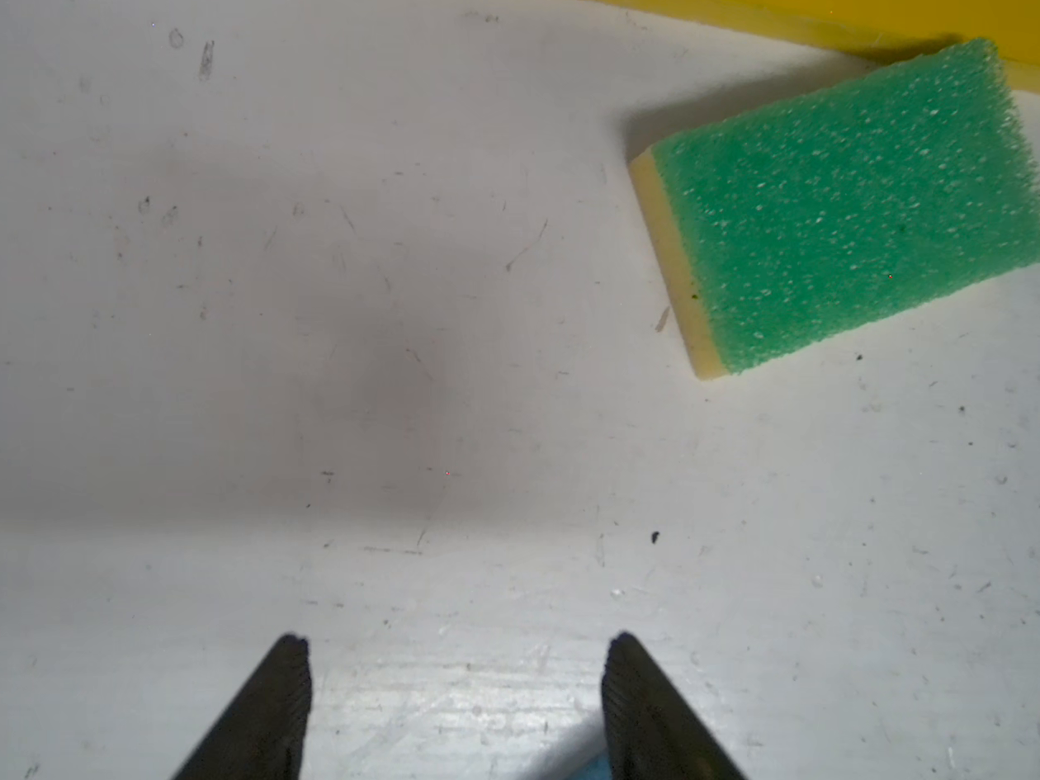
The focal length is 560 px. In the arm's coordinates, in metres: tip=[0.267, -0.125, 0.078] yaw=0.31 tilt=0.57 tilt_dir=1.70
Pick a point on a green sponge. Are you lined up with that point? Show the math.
Green sponge: pixel (855, 210)
Where the gripper would land: (419, 550)
Gap right in the picture: about 0.127 m
Gap up in the picture: about 0.092 m
Picture right, in the arm's axes = (cos(yaw), sin(yaw)) = (cos(0.31), sin(0.31)) = (0.952, 0.305)
Picture up, in the arm's axes = (-sin(yaw), cos(yaw)) = (-0.305, 0.952)
Move = gap right * picture right + gap up * picture up = 0.127 * (0.952, 0.305) + 0.092 * (-0.305, 0.952) = (0.093, 0.126) m
Target = tip + move = (0.267, -0.125) + (0.093, 0.126) = (0.360, 0.001) m
Distance to move = sqrt(0.093^2 + 0.126^2) = 0.157 m
Lined up (within 0.02 m)? 0.157 >= 0.02, so no
